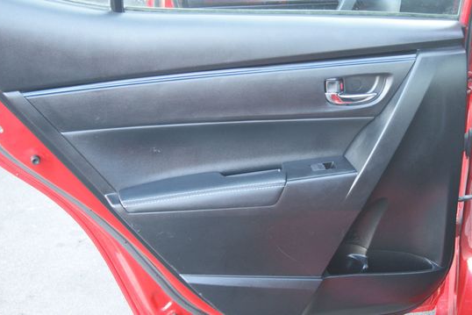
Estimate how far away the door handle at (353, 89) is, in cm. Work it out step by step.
Endpoints: (324, 93), (381, 87)
Real span ~ 10.0 cm
Span in the image = sqrt((381 - 324)**2 + (93 - 87)**2) = 57 px
Focal length ~ 670 px
Distance = focal length * real span / span in the image = 670 * 10.0 / 57 = 117.5 cm
